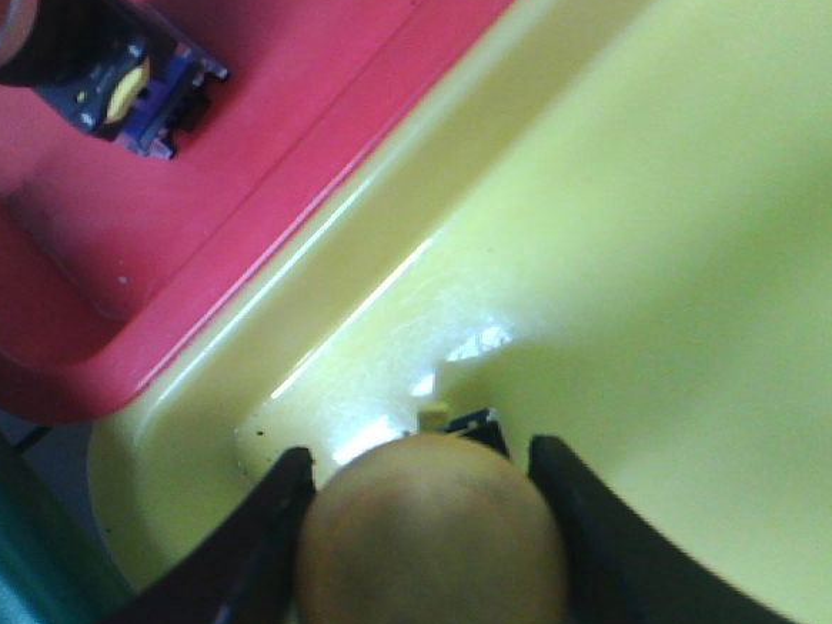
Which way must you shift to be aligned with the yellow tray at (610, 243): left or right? Right.
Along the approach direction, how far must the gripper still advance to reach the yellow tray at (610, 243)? 2.7 inches.
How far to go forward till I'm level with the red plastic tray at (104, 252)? 3.7 inches.
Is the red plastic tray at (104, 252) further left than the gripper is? Yes.
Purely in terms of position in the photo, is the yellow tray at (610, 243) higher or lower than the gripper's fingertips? Higher.
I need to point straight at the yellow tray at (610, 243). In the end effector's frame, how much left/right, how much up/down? 1.7 inches to the right / 1.0 inches up.
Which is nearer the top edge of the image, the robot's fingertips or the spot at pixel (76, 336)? The spot at pixel (76, 336).
